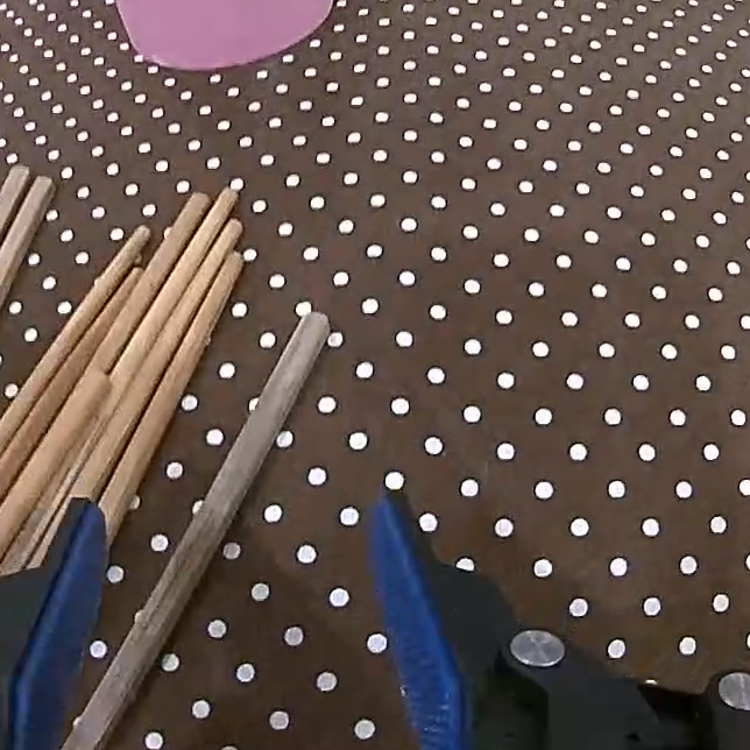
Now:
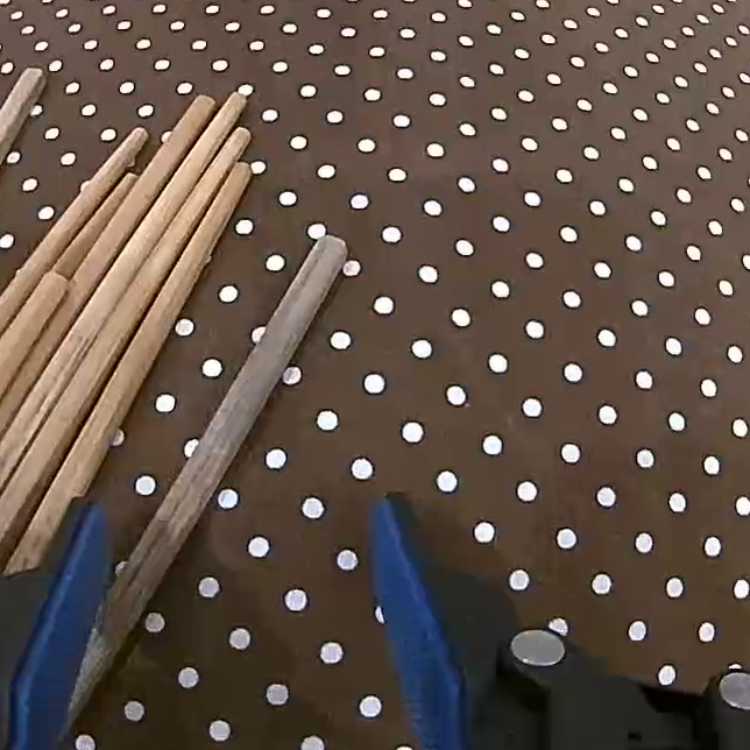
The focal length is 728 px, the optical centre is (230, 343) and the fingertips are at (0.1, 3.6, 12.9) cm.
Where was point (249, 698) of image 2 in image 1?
[255, 725]
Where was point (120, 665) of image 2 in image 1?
[141, 700]
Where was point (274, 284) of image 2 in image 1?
[267, 359]
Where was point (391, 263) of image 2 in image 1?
[371, 332]
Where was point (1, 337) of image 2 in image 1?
[27, 416]
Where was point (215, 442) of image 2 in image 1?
[218, 502]
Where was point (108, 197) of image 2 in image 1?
[118, 290]
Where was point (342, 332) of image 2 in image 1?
[328, 397]
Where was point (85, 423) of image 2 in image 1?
[104, 490]
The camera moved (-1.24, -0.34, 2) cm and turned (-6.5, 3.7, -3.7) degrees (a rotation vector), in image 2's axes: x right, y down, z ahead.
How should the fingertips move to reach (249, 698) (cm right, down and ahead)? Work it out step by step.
Match in image 1: (255, 725)
Lens distortion: too large to triangulate
Depth ≈ 13.0 cm
Right of the camera ≈ 0.4 cm
Down from the camera ≈ 6.9 cm
Offset = (right, down, depth) - fingertips = (0.4, 6.9, 13.0) - (0.1, 3.6, 12.9) = (0.3, 3.3, 0.1) cm
Between the fingers? no
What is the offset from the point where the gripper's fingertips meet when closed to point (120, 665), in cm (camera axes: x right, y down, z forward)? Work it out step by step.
Match in image 1: (141, 700)
Lens distortion: too large to triangulate
Depth ≈ 13.5 cm
Right of the camera ≈ -2.2 cm
Down from the camera ≈ 6.5 cm
Offset = (right, down, depth) - fingertips = (-2.2, 6.5, 13.5) - (0.1, 3.6, 12.9) = (-2.3, 2.9, 0.6) cm
Between the fingers? no
